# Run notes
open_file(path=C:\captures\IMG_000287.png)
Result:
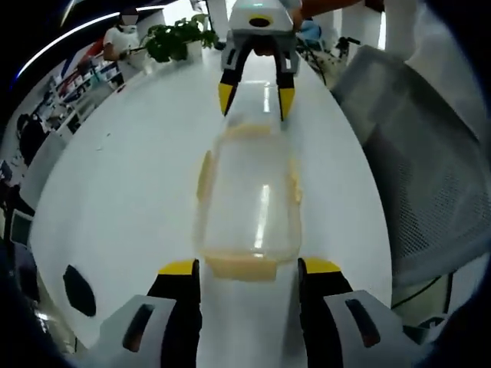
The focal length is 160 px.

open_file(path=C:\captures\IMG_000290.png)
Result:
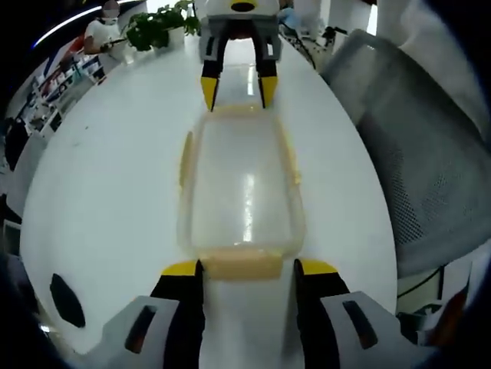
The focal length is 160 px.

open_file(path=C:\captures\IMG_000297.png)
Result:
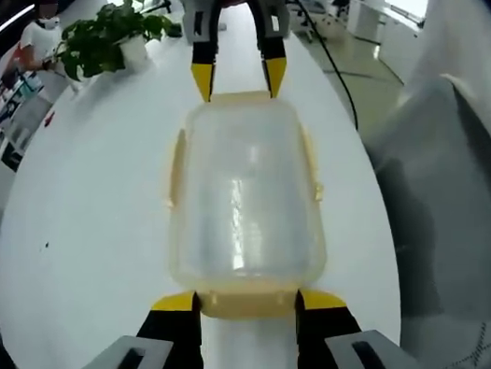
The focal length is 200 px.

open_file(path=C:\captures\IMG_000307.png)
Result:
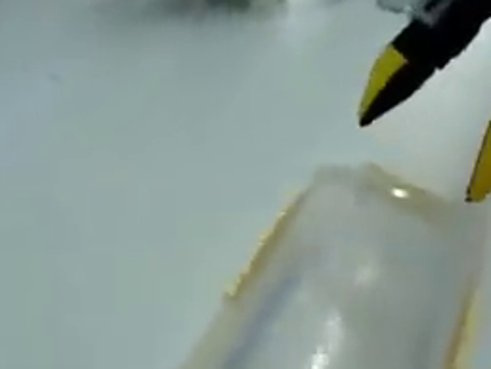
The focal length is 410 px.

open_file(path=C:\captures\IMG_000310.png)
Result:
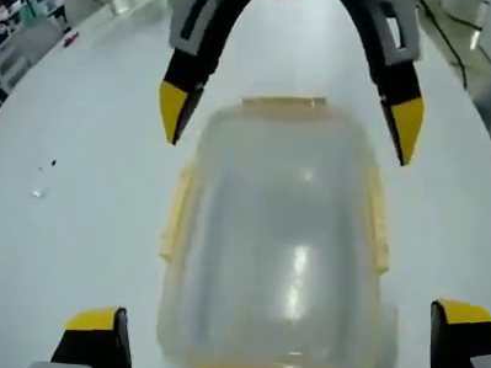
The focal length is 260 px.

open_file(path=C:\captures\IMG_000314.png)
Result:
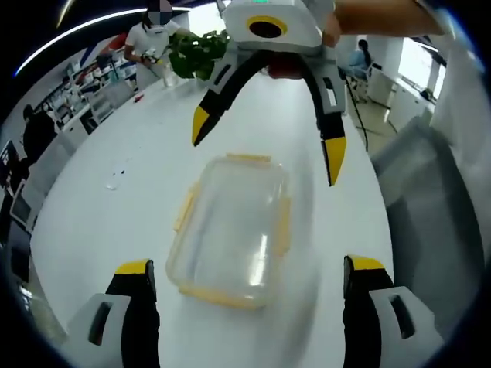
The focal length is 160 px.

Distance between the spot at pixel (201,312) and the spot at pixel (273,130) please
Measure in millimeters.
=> Approx. 385 millimetres.
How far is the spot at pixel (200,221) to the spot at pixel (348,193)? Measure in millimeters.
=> Approx. 261 millimetres.
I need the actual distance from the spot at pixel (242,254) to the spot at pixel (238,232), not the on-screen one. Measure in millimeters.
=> Approx. 33 millimetres.
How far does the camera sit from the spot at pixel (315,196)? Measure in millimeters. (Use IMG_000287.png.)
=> Approx. 179 millimetres.
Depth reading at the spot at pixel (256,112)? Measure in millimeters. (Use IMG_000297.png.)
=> Approx. 252 millimetres.
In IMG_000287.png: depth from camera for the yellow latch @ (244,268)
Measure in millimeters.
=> Approx. 143 millimetres.
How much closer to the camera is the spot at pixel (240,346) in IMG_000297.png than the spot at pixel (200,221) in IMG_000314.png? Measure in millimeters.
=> 87 millimetres.
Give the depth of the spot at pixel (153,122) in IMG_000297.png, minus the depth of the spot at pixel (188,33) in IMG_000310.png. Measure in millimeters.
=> 199 millimetres.
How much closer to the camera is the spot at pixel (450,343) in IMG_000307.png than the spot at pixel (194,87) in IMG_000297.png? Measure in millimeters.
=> 142 millimetres.
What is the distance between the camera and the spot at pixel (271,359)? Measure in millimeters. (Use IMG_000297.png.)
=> Approx. 147 millimetres.
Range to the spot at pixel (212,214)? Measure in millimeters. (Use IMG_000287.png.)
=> Approx. 177 millimetres.
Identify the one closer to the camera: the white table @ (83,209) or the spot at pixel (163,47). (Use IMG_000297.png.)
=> The white table @ (83,209).
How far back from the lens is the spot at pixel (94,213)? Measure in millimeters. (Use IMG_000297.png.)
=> Approx. 251 millimetres.
